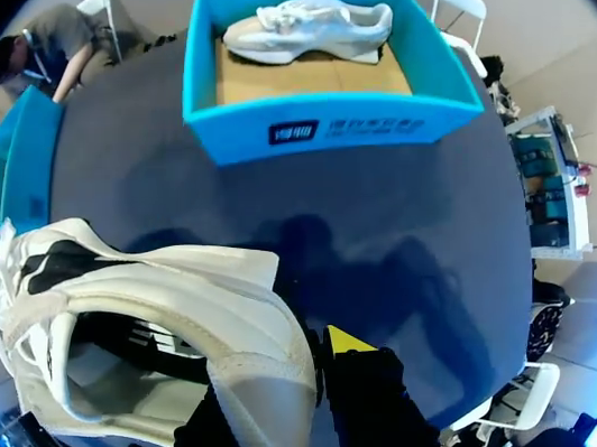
What is the distance between the camera and the spot at pixel (410, 343) in inches?
=> 12.9in
Please report the distance between the lens and the spot at pixel (168, 205). Use inches.
=> 12.2in
How far off is the spot at pixel (255, 65) from whoever took this picture in inches?
=> 13.3in
How much distance separates the camera from the spot at pixel (174, 156) in inches?
=> 12.5in
what is distance of the spot at pixel (421, 390) to the camera
Use inches.
=> 12.6in
